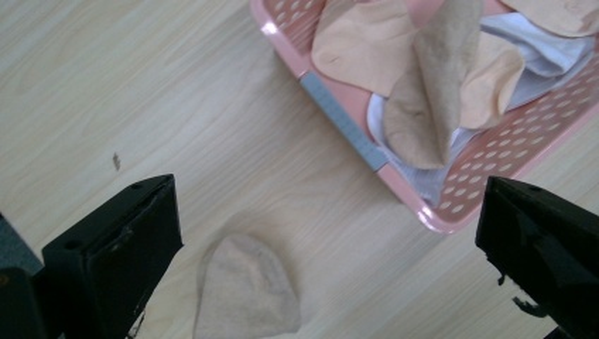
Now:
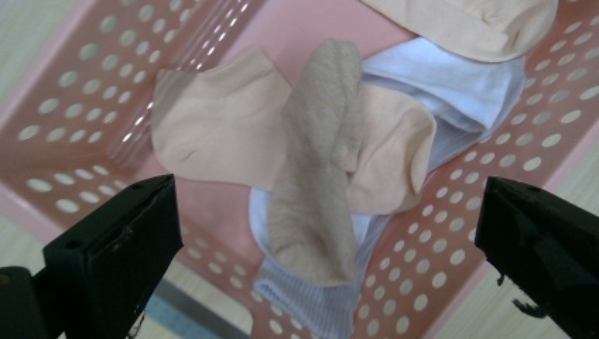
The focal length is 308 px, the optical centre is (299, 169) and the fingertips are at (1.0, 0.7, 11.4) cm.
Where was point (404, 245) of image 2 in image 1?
[483, 155]
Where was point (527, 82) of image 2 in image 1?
[595, 54]
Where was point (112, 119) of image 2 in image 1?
[296, 17]
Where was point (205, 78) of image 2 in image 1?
[361, 7]
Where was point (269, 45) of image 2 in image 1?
out of view
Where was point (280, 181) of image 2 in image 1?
[399, 88]
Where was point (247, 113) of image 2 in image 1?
[383, 39]
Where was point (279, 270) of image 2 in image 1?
[387, 151]
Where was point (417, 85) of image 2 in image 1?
[516, 34]
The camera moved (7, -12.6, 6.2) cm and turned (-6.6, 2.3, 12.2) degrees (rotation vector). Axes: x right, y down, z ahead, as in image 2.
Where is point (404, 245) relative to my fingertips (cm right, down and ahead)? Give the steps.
In image 1: (483, 155)
Lens distortion: small
With the camera's turn undone = (483, 155) rotated by (6.6, -2.3, -12.2) degrees = (459, 83)
Parallax in y = 83 - 245 = -162 px
Pixels from centre = 83 - 169 = -86 px
Depth = (focal length * move down - pixels from centre * move ahead) / parallax = (308 * (-12.6) - (-86) * 6.2) / (-162) = (-3880.8 - (-533.2)) / (-162) = -3347.6 / (-162) = 20.7 cm
Right of the camera = (x - centre x) * depth / focal length = (404 - 299) * 20.7 / 308 = 7.1 cm
Down from the camera = (y - centre y) * depth / focal length = (245 - 169) * 20.7 / 308 = 5.1 cm
Offset = (right, down, depth) - fingertips = (7.1, 5.1, 20.7) - (1.0, 0.7, 11.4) = (6.1, 4.4, 9.3) cm
Between the fingers? no
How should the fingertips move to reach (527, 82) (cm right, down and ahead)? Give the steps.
In image 1: (595, 54)
Lens distortion: small
With the camera's turn undone = (595, 54) rotated by (6.6, -2.3, -12.2) degrees = (555, -45)
Parallax in y = -45 - 82 = -127 px
Pixels from centre = -45 - 169 = -214 px
Depth = (focal length * move down - pixels from centre * move ahead) / parallax = (308 * (-12.6) - (-214) * 6.2) / (-127) = (-3880.8 - (-1326.8)) / (-127) = -2554 / (-127) = 20.1 cm
Right of the camera ~ 15.1 cm
Down from the camera ~ -5.8 cm
Offset = (right, down, depth) - fingertips = (15.1, -5.8, 20.1) - (1.0, 0.7, 11.4) = (14.1, -6.5, 8.7) cm
Between the fingers? no
